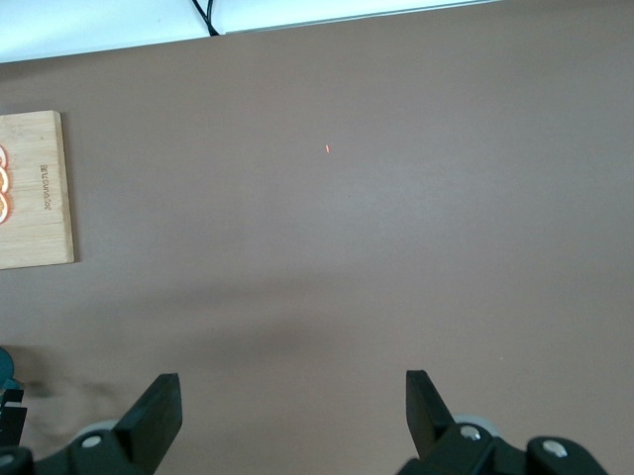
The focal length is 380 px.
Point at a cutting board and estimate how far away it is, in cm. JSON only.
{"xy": [36, 237], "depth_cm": 58.7}
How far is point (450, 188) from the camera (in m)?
0.57
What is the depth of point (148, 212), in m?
0.60
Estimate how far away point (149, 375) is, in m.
0.60
